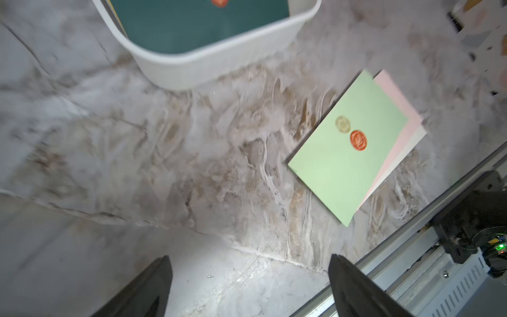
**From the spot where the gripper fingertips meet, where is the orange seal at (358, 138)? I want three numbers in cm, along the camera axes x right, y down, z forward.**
(16.9, -9.0, 18.2)

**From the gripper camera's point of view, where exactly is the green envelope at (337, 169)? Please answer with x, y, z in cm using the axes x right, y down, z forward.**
(12.5, 0.7, 25.5)

